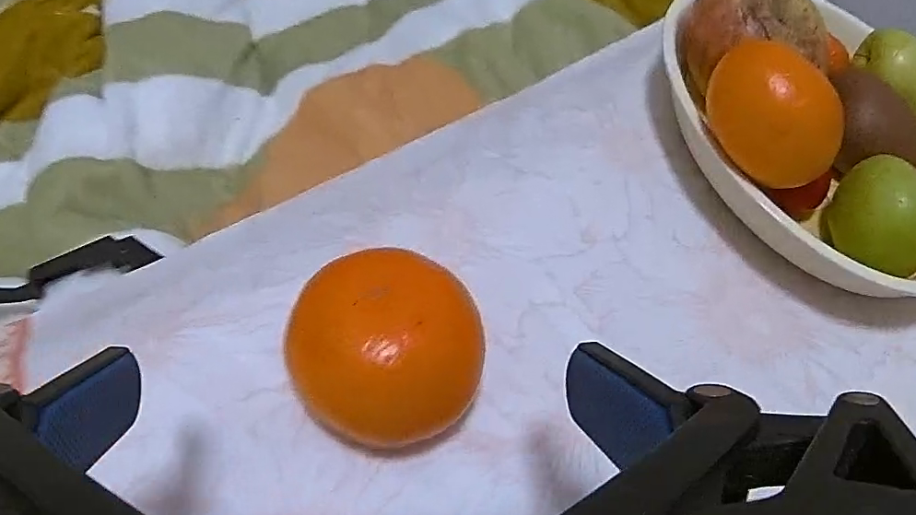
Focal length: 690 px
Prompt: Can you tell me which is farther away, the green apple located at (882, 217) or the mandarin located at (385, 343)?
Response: The green apple is farther.

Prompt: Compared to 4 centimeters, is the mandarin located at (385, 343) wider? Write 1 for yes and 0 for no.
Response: 1

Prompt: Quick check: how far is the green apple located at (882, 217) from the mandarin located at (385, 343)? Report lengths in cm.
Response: Somewhere around 20.3 centimeters.

